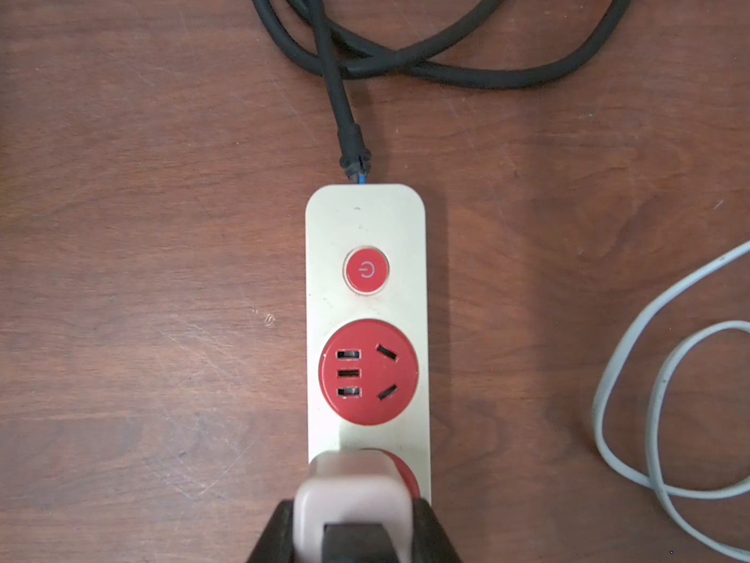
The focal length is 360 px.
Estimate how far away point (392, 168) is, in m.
0.162
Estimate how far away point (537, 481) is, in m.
0.165
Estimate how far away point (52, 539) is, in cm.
16.0
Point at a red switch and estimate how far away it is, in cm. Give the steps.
Pixel: (367, 269)
Edges: (345, 270), (388, 270)
Size in pixels = 388 - 345 = 43 px
Real size ≈ 1.6 cm
Distance = focal length · real size / size in pixels = 360 · 1.6 / 43 = 13.4 cm
